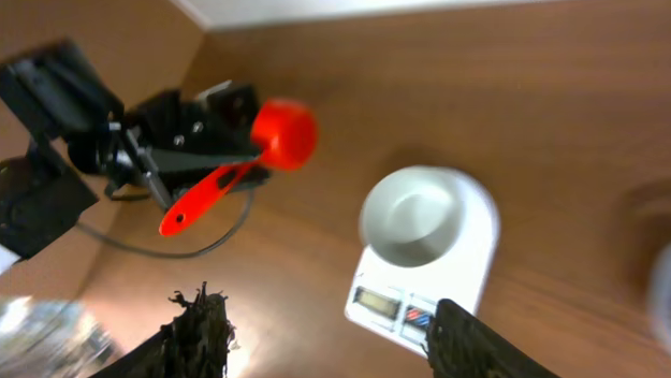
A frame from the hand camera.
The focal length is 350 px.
the surface at column 369, row 15 z-depth	682 mm.
shallower of the surface at column 295, row 343 and the surface at column 258, row 11	The surface at column 295, row 343.
the surface at column 187, row 135 z-depth	284 mm.
the surface at column 414, row 290 depth estimate	430 mm.
lens-to-surface at column 233, row 214 distance	665 mm.
the surface at column 249, row 67 depth from viewpoint	824 mm.
